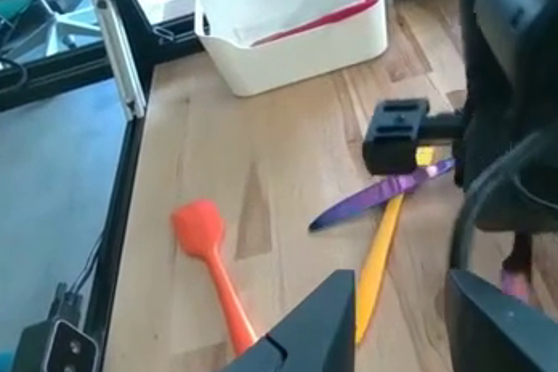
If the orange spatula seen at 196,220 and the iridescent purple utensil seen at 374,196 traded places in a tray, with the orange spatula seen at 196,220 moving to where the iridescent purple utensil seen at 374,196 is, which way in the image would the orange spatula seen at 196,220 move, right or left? right
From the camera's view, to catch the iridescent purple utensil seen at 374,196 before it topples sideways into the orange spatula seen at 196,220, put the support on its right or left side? left
